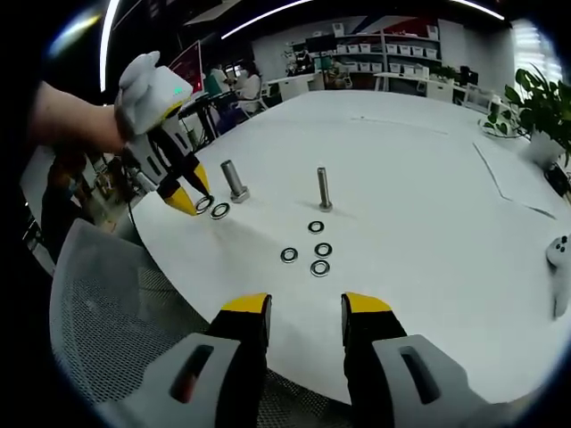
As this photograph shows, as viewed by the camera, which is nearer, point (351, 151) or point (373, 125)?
point (351, 151)

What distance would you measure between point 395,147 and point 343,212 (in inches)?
8.70

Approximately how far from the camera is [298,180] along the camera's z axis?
308 mm

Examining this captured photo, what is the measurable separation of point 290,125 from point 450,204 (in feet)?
1.605

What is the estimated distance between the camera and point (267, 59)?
3519 millimetres

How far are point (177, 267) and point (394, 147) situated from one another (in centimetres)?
44.3

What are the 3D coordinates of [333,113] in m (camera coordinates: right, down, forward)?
(0.119, -0.335, 0.569)

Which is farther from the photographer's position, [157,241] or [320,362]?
[157,241]

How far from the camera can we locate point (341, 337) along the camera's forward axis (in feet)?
0.430

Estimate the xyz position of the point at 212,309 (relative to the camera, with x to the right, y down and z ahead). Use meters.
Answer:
(-0.092, 0.105, 0.168)

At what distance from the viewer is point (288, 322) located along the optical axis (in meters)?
0.151

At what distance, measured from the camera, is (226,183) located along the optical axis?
35.3 centimetres

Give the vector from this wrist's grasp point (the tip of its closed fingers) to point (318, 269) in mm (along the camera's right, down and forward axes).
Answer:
(10, 3, 58)

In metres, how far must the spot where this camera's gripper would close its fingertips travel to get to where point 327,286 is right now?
0.048

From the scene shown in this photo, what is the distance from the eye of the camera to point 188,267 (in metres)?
0.216

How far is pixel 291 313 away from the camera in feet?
0.513

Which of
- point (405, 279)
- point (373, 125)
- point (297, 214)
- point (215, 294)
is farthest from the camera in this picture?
point (373, 125)

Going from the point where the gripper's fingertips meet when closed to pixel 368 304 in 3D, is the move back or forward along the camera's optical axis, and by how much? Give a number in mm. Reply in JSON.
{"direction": "back", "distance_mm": 37}

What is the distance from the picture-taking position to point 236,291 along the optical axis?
0.183 metres

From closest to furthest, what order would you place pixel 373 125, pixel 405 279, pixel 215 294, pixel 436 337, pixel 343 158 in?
pixel 436 337 → pixel 405 279 → pixel 215 294 → pixel 343 158 → pixel 373 125

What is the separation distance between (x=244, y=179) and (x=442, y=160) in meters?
0.390

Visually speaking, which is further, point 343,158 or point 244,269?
point 343,158

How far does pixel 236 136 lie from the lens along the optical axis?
1.895ft

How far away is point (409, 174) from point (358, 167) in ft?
0.292

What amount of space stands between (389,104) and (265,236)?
28.23 inches

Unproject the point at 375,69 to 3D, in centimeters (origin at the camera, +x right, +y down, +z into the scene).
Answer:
(218.7, -404.7, 387.3)

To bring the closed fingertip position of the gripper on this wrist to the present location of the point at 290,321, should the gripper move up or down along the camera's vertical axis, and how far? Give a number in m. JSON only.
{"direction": "down", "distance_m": 0.044}
